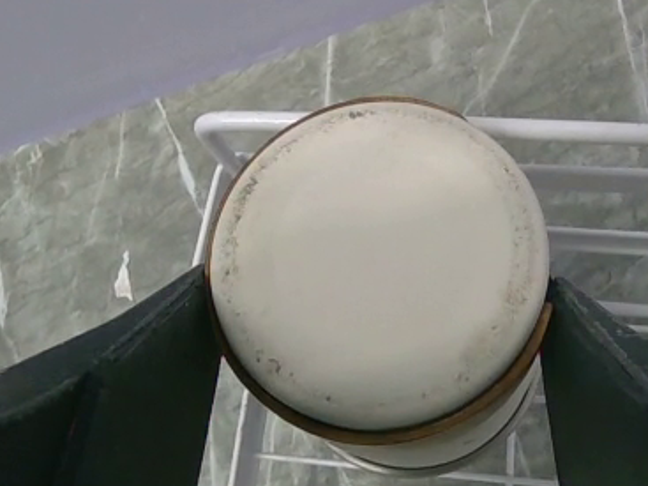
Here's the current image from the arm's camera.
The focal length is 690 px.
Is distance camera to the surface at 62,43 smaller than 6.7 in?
no

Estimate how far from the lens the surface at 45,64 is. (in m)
0.326 m

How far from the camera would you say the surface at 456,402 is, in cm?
11.5 cm

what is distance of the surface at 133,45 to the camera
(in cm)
32.7 cm

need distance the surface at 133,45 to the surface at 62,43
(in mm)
29 mm

